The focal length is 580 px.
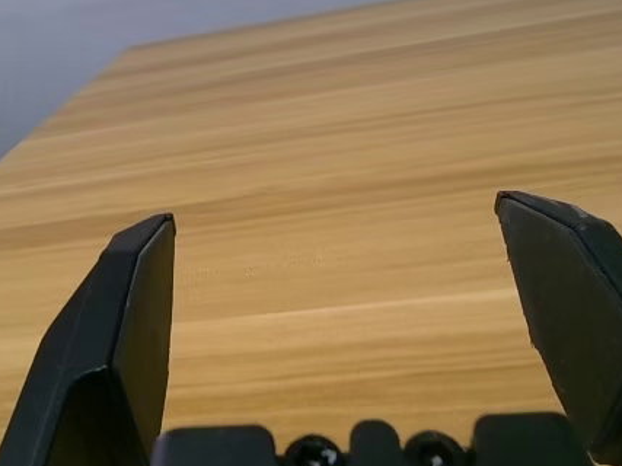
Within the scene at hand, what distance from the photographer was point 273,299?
266 millimetres

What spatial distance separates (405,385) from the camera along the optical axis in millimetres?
211

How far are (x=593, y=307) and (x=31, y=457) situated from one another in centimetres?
8.1

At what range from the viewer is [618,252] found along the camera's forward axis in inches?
3.68

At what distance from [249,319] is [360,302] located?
1.94 inches

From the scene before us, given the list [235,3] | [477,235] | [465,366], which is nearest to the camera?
[465,366]

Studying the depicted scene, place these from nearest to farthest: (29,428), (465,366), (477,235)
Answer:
1. (29,428)
2. (465,366)
3. (477,235)

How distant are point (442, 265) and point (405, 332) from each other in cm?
4.6

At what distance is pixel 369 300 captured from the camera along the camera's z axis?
254mm

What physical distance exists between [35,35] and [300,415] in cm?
106.5

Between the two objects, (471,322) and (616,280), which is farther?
(471,322)

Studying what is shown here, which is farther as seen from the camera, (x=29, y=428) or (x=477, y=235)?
(x=477, y=235)

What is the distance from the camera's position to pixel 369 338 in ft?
0.770

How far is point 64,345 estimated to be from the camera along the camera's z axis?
0.263 ft

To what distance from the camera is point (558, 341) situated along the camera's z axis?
0.102 meters

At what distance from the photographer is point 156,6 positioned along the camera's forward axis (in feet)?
3.188

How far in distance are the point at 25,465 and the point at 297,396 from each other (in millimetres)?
155

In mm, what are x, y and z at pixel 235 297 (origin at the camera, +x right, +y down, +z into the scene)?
(-36, 30, 271)

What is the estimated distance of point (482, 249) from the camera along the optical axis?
0.894 ft

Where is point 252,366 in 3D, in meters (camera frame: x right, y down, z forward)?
(-0.023, 0.053, 0.231)

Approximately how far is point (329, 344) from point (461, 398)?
2.19 inches

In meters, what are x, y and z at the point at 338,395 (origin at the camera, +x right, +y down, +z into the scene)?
(0.010, 0.058, 0.212)
